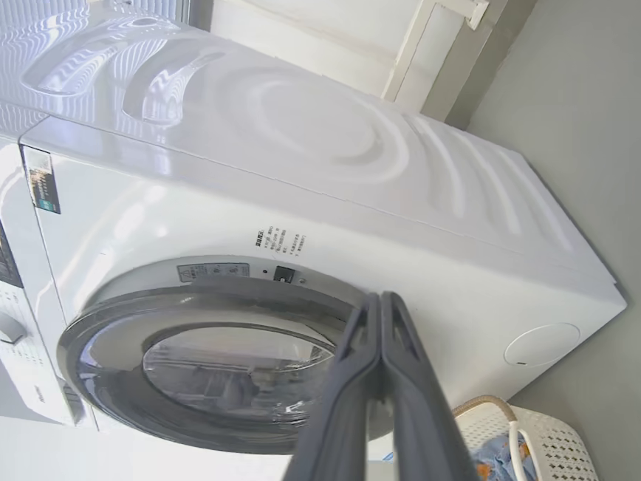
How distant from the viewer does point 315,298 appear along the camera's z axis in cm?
36.7

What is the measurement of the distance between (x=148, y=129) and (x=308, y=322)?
0.234 metres

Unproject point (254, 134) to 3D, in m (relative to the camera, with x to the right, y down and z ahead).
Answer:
(-0.068, -0.110, 0.398)

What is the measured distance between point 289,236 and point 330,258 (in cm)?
4.9

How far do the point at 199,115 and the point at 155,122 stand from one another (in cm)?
4.4

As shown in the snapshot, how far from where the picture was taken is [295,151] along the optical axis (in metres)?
0.398

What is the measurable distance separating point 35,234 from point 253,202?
218 millimetres

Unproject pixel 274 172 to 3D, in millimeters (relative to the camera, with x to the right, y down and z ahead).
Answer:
(-44, -65, 366)

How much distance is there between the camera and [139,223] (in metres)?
0.358

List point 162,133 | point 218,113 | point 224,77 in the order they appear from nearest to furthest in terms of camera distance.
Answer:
point 162,133 < point 218,113 < point 224,77

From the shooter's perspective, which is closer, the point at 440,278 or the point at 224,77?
the point at 440,278

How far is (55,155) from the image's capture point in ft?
1.041

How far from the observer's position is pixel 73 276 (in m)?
0.418

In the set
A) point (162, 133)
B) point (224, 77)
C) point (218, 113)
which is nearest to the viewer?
point (162, 133)

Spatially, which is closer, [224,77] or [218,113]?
[218,113]

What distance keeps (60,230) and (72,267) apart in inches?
2.00

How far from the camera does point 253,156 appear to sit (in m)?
0.373

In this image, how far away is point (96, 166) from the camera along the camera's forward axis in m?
0.318

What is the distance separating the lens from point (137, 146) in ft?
1.111

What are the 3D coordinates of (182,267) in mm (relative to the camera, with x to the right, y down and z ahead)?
(-136, 27, 386)

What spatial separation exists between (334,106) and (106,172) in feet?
0.923

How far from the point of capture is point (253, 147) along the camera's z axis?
383 millimetres
